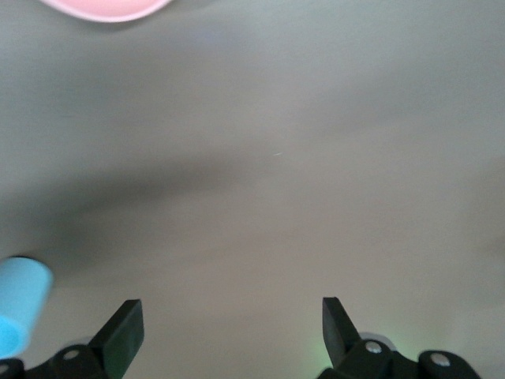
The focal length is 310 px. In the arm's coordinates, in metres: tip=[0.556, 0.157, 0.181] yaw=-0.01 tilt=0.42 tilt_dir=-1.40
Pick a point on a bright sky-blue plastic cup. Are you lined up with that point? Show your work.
Bright sky-blue plastic cup: pixel (25, 278)
Spot straight below the gripper: (227, 158)
Error right in the image ~ -0.233 m
Error up in the image ~ -0.118 m
Image right, in the arm's axes = (cos(yaw), sin(yaw)) = (cos(-0.01), sin(-0.01)) = (1.000, -0.010)
Image up, in the arm's axes = (-sin(yaw), cos(yaw)) = (0.010, 1.000)
Move = error right * image right + error up * image up = -0.233 * (1.000, -0.010) + (-0.118) * (0.010, 1.000) = (-0.234, -0.116) m
New position = tip + move = (0.556, 0.157) + (-0.234, -0.116) = (0.322, 0.041) m
Distance to move = sqrt((-0.234)**2 + (-0.116)**2) = 0.261 m
Lined up (within 0.02 m)? 0.261 >= 0.02, so no
